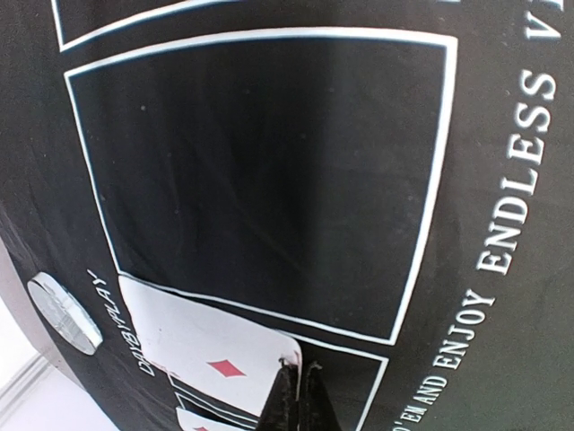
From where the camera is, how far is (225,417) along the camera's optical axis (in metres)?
0.127

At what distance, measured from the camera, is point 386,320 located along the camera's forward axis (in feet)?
0.223

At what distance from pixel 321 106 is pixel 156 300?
0.085 meters

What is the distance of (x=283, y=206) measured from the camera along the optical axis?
0.203 feet

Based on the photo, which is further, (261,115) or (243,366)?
(243,366)

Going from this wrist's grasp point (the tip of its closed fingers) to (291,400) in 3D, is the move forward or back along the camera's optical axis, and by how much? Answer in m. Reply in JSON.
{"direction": "back", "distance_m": 0.022}

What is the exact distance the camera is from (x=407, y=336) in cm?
6.8

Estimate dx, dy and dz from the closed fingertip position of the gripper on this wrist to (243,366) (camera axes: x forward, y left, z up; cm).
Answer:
(0.4, 1.9, 0.3)

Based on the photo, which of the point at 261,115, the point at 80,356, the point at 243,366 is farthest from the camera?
the point at 80,356

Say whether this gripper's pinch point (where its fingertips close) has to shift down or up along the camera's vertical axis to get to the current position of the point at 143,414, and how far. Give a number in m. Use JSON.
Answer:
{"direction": "down", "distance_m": 0.106}

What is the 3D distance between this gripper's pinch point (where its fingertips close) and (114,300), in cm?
8.3

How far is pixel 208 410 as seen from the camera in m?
0.132

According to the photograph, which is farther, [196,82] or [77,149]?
[77,149]

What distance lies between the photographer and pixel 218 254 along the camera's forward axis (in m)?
0.075

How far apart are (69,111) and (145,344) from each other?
0.101 meters

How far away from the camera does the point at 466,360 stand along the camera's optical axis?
66mm

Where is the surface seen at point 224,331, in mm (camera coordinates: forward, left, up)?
(90, 23, -34)

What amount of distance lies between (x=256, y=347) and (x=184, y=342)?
34 mm

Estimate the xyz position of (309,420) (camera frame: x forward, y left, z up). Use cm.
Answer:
(6.2, -0.3, -4.7)

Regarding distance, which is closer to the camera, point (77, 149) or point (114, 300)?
point (77, 149)

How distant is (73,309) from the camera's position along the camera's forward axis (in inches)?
5.11

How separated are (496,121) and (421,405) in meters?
0.086

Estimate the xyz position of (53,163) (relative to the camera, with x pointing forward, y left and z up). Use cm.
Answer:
(8.2, 8.6, 2.2)

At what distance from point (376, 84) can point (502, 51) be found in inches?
0.90

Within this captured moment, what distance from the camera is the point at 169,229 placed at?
0.077 m

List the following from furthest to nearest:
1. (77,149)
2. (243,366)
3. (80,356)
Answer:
(80,356), (243,366), (77,149)

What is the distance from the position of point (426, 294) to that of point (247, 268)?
0.043 metres
